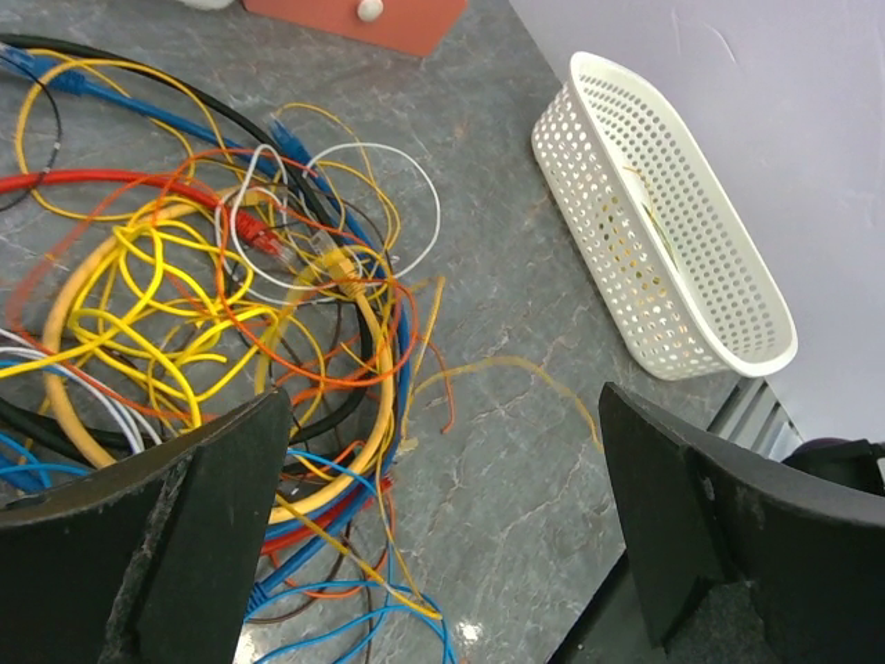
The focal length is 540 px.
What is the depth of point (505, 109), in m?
0.57
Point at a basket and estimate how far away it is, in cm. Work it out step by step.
Pixel: (668, 282)
Edge pixels: (571, 64), (729, 369)
Size in the image = √((729 - 571)² + (369 - 64)²) = 343 px
Actual size ≈ 31.1 cm
Depth = focal length × actual size / size in the image = 540 × 31.1 / 343 = 49.0 cm
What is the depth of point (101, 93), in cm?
28.4
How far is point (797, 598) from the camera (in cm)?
6.5
